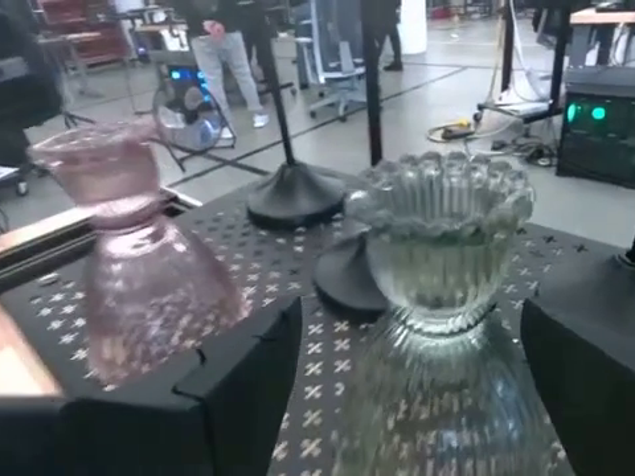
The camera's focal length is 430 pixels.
As seen in the photo, from the gripper the stand at x=296, y=200 is off to the left.
Pushing the stand at x=296, y=200 to the pink vase at x=164, y=299 moves it, in depth from the camera, closer
If the robot picked up the pink vase at x=164, y=299, it would carry it to the stand at x=296, y=200 by moving it to the right in the frame.
Vertical direction in the photo, the stand at x=296, y=200 to the pink vase at x=164, y=299: down.
